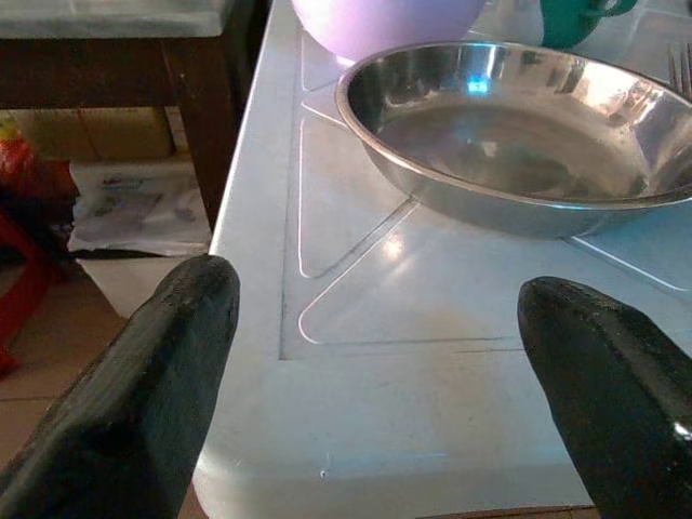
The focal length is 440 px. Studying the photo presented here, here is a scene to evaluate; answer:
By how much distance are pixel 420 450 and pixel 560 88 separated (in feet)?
0.698

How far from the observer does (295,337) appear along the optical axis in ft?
0.413

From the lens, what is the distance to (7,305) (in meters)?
0.906

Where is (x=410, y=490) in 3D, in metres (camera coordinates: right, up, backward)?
(0.014, -0.055, -0.103)

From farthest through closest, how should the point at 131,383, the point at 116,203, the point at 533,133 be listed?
the point at 116,203, the point at 533,133, the point at 131,383

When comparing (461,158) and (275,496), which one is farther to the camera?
(461,158)

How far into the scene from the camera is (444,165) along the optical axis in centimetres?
20.3

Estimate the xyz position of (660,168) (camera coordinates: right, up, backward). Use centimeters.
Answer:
(13.6, 3.9, -19.1)

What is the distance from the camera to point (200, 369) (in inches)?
2.99

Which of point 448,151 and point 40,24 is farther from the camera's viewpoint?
point 40,24

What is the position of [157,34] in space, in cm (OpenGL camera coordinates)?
(-17.5, 20.4, -39.7)

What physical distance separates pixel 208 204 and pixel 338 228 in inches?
17.23

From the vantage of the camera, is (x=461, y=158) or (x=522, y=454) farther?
(x=461, y=158)

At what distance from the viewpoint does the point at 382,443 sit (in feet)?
0.341

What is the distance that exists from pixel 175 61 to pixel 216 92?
46 mm

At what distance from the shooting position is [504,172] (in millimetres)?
203

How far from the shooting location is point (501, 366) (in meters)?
0.121

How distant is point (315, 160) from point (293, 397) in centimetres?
12.0

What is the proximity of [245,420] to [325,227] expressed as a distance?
0.079 meters

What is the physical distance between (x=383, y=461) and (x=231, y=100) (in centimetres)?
43.6

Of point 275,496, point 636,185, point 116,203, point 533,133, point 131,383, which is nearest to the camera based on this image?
point 131,383

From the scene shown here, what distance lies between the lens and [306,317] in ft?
0.432

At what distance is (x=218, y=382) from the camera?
92mm
